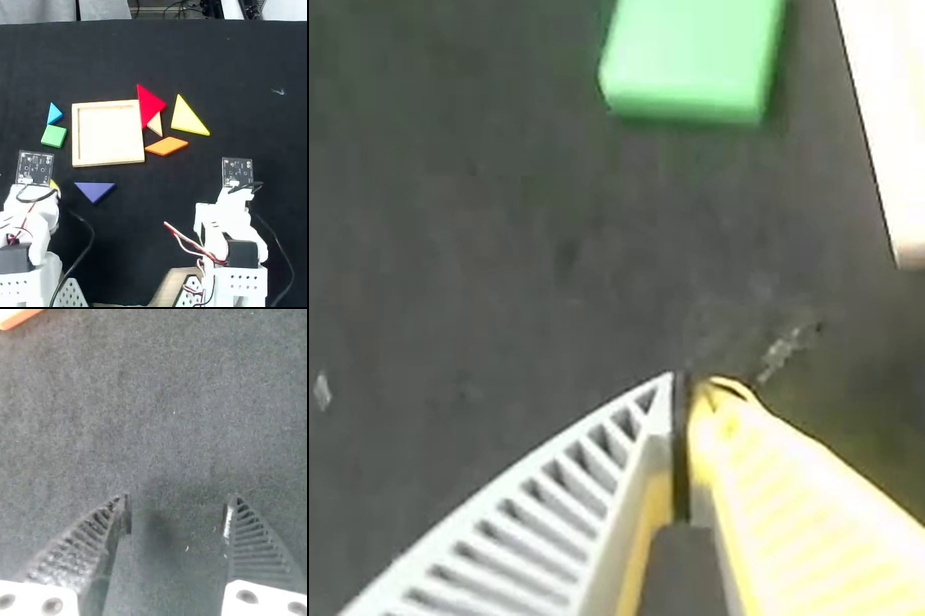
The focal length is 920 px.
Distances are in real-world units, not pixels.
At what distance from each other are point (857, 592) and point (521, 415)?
0.358 feet

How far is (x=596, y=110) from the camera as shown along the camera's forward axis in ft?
0.68

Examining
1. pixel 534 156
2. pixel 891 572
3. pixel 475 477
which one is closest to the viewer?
pixel 891 572

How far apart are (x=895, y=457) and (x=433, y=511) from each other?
90mm

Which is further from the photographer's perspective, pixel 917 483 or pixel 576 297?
pixel 576 297

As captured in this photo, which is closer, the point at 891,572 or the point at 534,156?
the point at 891,572

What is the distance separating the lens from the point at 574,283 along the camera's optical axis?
0.20 meters

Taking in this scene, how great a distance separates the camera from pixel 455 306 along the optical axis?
0.661 ft

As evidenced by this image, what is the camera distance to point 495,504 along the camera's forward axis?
4.17 inches

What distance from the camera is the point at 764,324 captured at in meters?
0.18

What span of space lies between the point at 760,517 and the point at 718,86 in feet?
0.38

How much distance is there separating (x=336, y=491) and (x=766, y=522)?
11.9 cm

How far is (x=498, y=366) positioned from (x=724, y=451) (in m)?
0.09

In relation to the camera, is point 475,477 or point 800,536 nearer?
point 800,536

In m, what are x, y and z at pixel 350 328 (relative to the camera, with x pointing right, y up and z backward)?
(-0.057, -0.004, -0.206)

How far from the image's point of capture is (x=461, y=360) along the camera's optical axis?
197 mm

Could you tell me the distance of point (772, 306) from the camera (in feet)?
0.60

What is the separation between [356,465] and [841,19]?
0.14m

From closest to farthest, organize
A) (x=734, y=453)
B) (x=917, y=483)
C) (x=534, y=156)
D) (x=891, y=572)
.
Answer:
(x=891, y=572)
(x=734, y=453)
(x=917, y=483)
(x=534, y=156)

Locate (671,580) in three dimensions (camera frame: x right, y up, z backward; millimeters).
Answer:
(10, -49, -170)

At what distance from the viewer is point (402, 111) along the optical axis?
0.22 meters

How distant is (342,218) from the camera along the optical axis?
0.709 feet

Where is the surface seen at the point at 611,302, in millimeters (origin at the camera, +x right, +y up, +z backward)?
(-1, 1, -192)
